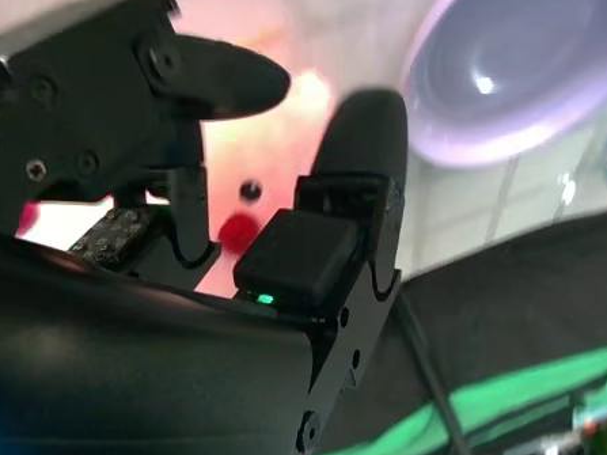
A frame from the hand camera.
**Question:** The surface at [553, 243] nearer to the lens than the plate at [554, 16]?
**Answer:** No

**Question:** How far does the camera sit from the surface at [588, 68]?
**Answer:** 37 cm

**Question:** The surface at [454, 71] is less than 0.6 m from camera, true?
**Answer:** Yes

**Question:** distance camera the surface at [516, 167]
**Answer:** 50 cm

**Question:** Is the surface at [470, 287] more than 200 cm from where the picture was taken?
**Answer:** No

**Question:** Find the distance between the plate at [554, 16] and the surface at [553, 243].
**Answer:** 66 cm

